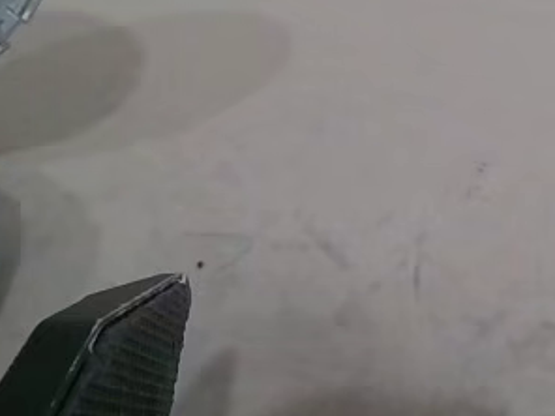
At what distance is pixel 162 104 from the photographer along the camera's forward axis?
0.24 meters

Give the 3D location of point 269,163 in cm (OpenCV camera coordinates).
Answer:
(-0.2, -1.2, 21.0)

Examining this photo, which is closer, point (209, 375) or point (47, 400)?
point (47, 400)

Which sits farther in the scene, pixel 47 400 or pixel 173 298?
pixel 173 298

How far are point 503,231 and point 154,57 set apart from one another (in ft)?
0.48

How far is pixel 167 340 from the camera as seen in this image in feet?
0.31

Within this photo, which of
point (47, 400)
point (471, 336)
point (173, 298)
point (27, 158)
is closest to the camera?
point (47, 400)

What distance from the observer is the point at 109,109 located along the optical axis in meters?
0.24

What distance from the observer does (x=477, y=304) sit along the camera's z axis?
15.9cm

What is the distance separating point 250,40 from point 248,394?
0.517 feet

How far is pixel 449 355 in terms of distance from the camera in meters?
0.15

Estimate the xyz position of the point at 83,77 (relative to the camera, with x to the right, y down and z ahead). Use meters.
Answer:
(-0.065, -0.044, 0.261)

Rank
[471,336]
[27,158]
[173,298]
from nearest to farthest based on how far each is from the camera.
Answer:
[173,298]
[471,336]
[27,158]

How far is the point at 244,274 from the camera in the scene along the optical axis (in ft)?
0.58

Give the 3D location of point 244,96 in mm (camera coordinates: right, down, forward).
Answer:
(-10, -36, 241)

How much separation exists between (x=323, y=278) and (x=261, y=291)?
15mm

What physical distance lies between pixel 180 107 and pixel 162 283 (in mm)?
152

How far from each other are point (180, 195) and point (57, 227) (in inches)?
1.26

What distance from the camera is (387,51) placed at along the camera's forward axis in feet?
0.84

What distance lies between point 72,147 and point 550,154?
13.8 centimetres

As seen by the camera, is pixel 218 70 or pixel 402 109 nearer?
pixel 402 109

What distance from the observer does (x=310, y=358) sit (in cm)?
15.4

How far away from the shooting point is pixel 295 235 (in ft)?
0.61
